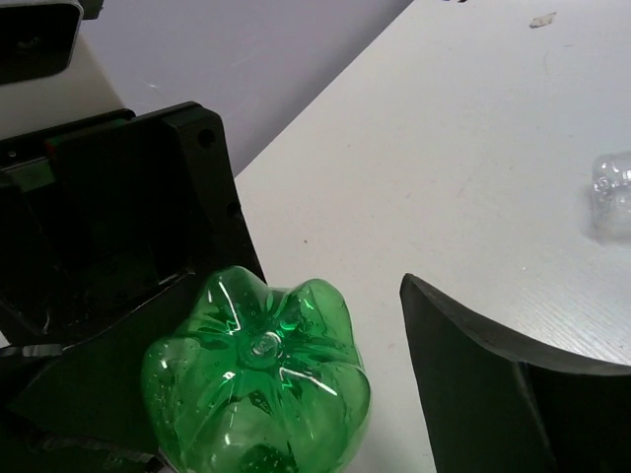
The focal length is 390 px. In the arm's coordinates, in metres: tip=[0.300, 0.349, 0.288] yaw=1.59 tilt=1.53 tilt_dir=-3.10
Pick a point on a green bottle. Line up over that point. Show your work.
Green bottle: pixel (257, 388)
Going straight down, the gripper lands at: (461, 420)
Offset right in the image ≈ 0.010 m, ignoring height (the point only appears left of the landing spot because of the viewpoint)
Offset up in the image ≈ -0.048 m, ignoring height (the point only appears above the landing spot because of the viewpoint)
Image right, in the arm's axes = (cos(yaw), sin(yaw)) = (cos(1.59), sin(1.59)) = (-0.019, 1.000)
Image up, in the arm's axes = (-sin(yaw), cos(yaw)) = (-1.000, -0.019)
Move = offset right × image right + offset up × image up = 0.010 × (-0.019, 1.000) + (-0.048) × (-1.000, -0.019) = (0.048, 0.011) m
New position = tip + move = (0.300, 0.349) + (0.048, 0.011) = (0.348, 0.360) m
Length of the move = √(0.048² + 0.011²) = 0.049 m
Lined up to begin with (within 0.02 m)? 0.049 ≥ 0.02, so no
